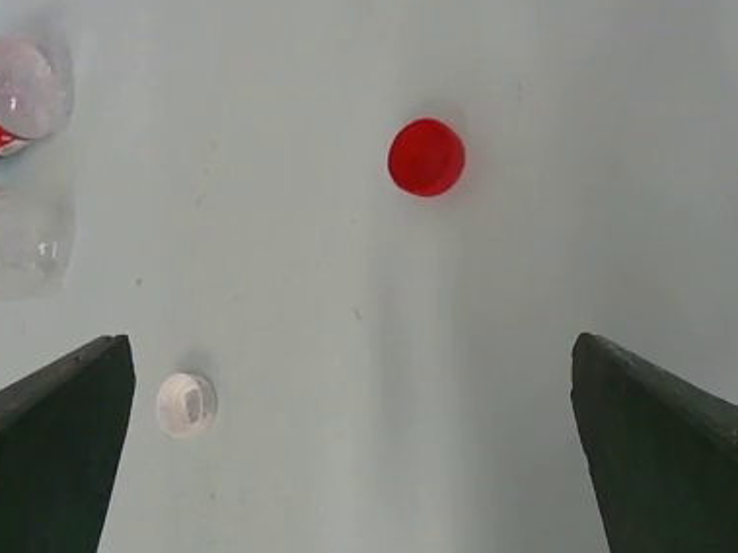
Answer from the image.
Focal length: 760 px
Relative to the white cap located at (187, 398), does the gripper go away from or toward it when sliding slightly left in the camera's view?
=> toward
In the camera's image, would moving the red cap located at (427, 150) straight to the left head it toward the white cap located at (187, 398)?
=> yes
